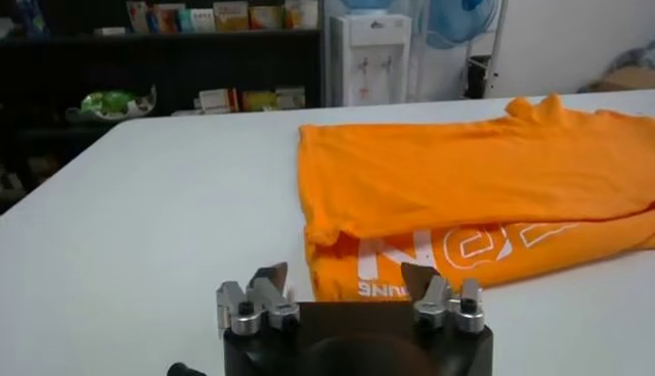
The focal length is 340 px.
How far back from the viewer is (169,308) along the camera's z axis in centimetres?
22.5

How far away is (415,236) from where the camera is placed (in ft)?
0.928

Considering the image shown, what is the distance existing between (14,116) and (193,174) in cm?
171.1

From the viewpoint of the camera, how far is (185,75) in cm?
165.5

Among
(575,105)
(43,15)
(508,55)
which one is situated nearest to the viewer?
(575,105)

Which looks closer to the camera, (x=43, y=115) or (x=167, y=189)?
(x=167, y=189)

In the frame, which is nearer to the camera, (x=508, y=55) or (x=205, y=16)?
(x=205, y=16)

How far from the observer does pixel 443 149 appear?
432mm

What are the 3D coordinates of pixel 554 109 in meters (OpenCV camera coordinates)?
(0.343, -0.125, 0.510)

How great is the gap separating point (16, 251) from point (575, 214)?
486mm

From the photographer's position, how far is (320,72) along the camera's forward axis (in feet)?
5.386

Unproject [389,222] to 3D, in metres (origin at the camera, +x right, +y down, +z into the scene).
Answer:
(0.051, 0.027, 0.294)

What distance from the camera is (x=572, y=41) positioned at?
1.896m

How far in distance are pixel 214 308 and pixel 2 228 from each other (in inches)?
9.65

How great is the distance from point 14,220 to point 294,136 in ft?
1.045

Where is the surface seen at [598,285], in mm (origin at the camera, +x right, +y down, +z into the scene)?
(186, 66, 232)

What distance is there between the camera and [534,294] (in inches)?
8.93

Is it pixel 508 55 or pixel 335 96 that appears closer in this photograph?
pixel 335 96

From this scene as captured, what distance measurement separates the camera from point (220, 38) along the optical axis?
1.446 meters

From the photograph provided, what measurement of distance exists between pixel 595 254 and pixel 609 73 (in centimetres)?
243.1

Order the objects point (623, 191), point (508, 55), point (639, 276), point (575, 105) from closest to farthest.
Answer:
point (639, 276)
point (623, 191)
point (575, 105)
point (508, 55)

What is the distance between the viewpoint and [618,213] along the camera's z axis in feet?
0.990

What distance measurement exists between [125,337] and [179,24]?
65.21 inches
